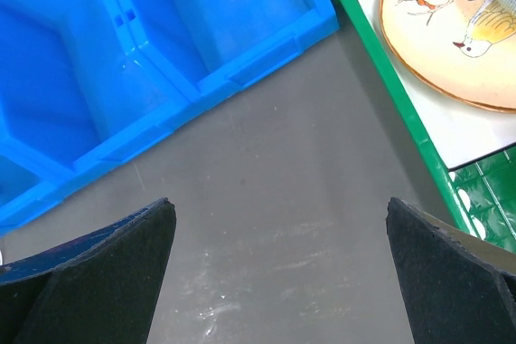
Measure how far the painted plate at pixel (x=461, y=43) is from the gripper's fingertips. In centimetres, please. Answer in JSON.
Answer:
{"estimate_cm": 24.6}
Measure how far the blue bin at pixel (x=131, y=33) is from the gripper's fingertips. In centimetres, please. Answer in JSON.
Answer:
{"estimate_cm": 21.4}
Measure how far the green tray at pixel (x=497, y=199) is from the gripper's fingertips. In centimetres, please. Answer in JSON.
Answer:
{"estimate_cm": 23.9}
